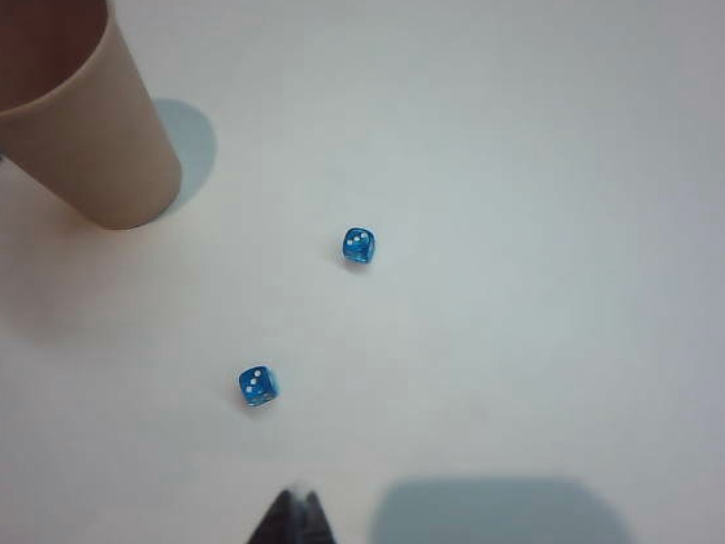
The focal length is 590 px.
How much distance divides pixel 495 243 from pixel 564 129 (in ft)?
0.23

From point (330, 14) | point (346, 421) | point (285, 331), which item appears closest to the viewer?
point (346, 421)

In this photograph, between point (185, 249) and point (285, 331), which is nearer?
point (285, 331)

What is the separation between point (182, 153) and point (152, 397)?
0.13 meters

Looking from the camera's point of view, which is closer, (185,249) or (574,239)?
(574,239)

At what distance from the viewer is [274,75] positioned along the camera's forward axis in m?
0.32

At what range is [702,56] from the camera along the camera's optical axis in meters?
0.29

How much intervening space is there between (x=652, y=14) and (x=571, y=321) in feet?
0.59

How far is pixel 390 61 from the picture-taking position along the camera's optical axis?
316 millimetres

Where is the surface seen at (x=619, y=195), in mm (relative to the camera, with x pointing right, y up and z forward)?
(114, 34, 264)

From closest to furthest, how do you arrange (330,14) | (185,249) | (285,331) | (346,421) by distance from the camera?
(346,421)
(285,331)
(185,249)
(330,14)

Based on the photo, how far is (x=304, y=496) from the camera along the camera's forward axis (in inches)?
8.79

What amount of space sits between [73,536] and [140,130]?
6.41 inches

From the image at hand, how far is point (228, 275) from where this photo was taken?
10.60 inches

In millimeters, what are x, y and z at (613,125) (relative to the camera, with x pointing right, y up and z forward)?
(119, 69, 281)

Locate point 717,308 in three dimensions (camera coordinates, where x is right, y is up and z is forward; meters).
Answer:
(0.140, -0.014, 0.237)

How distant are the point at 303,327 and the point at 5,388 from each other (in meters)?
0.13

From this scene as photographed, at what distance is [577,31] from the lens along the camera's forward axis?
1.017ft

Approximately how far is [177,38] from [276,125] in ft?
0.31

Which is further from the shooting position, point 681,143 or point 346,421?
point 681,143

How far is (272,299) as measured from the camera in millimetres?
261

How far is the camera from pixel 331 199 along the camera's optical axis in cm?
28.2

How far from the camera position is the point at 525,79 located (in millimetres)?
300
